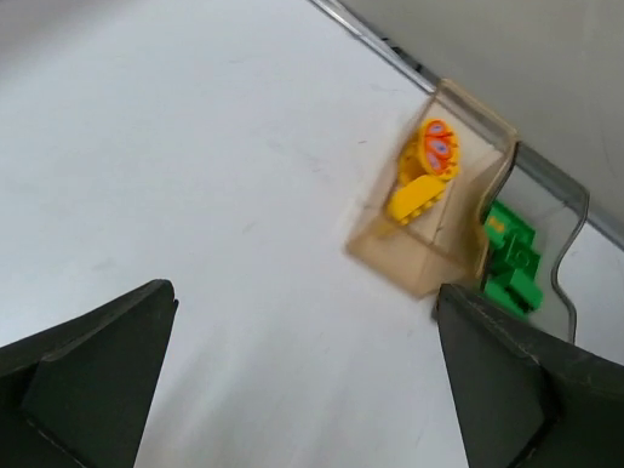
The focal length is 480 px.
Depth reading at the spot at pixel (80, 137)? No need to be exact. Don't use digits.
Twelve inches.
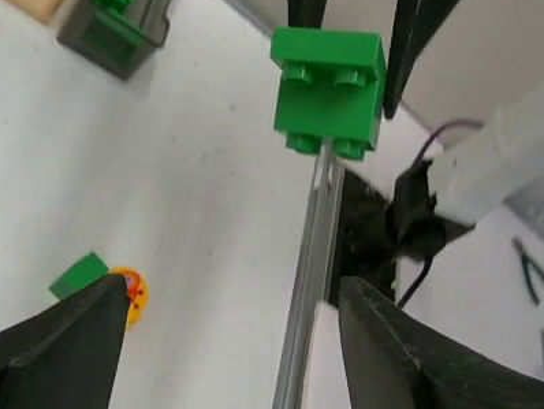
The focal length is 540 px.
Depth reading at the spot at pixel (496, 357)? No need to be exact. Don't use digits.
Thirty-one inches.
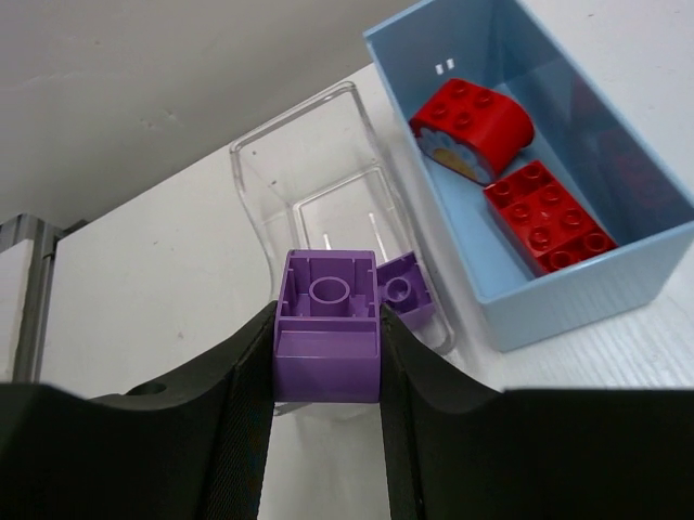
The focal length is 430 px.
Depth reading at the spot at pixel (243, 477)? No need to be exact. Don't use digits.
Four inches.
